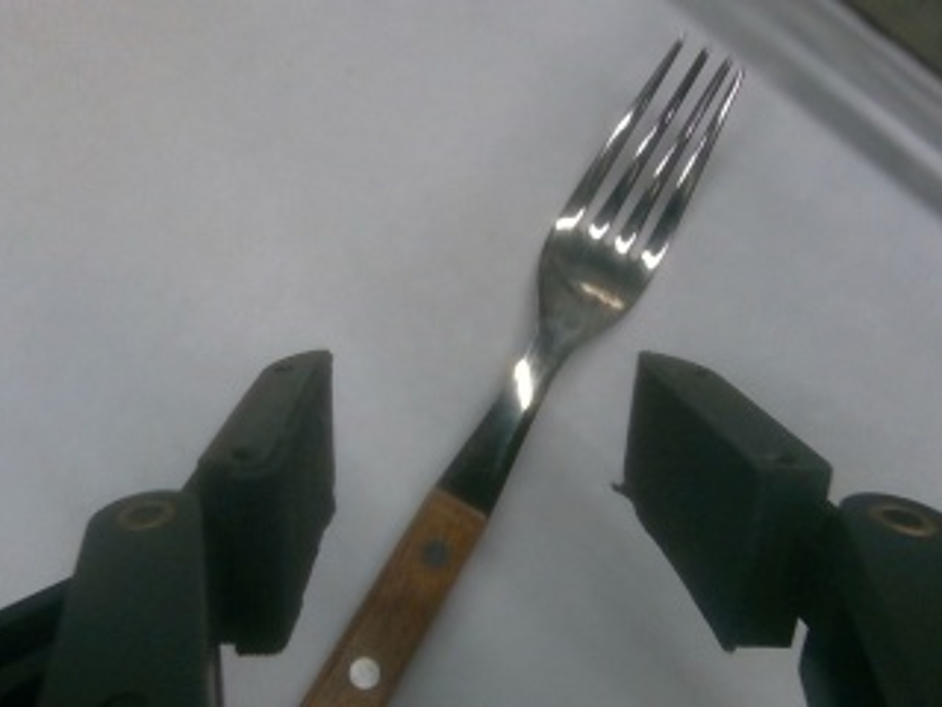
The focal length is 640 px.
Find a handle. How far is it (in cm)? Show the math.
Pixel: (360, 673)
Edges: (369, 594), (425, 627)
Size in pixels = √((425 - 369)² + (627 - 594)²) = 65 px
Physical size ≈ 1.3 cm
Distance from the camera = focal length · physical size / size in pixels = 640 · 1.3 / 65 = 12.8 cm
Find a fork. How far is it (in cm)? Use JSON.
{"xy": [599, 257], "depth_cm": 14.3}
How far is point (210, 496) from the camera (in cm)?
6.9
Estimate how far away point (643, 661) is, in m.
0.135
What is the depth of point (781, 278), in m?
0.143
